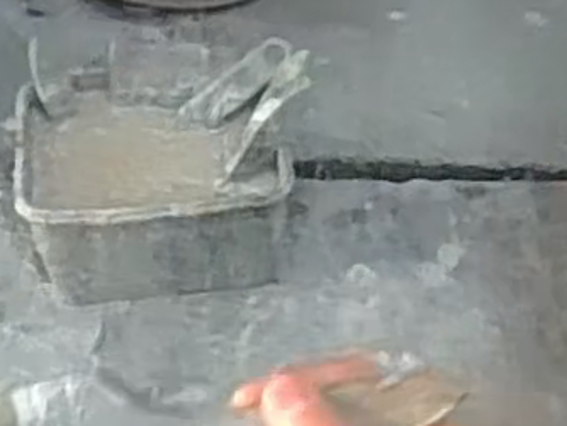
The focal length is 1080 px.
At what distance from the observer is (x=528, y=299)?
678 mm

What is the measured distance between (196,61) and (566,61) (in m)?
0.309

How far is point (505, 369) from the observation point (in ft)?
2.177

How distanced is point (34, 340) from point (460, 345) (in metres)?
0.264

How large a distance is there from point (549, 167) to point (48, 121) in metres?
0.352

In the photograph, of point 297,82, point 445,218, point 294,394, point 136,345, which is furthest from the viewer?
point 445,218

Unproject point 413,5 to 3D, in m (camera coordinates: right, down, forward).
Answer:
(0.102, -0.162, 0.853)

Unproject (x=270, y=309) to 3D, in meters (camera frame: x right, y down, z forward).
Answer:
(-0.008, 0.061, 0.683)

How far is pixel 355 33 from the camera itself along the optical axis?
33.25 inches

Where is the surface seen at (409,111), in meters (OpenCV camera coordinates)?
(0.093, -0.074, 0.796)

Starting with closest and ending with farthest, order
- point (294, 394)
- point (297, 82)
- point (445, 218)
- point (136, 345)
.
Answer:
point (294, 394) → point (297, 82) → point (136, 345) → point (445, 218)

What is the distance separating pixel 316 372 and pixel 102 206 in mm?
274

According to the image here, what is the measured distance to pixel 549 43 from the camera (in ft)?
2.691

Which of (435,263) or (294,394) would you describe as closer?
(294,394)

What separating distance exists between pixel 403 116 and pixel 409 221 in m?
0.098

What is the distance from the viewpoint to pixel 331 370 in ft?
1.224

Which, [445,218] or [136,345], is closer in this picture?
[136,345]

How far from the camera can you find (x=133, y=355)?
665mm

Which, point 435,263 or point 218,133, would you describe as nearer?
point 218,133

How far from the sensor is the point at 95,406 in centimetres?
38.0

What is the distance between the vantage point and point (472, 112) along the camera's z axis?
793mm

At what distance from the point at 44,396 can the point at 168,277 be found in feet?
0.933

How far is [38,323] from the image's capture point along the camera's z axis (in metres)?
0.674
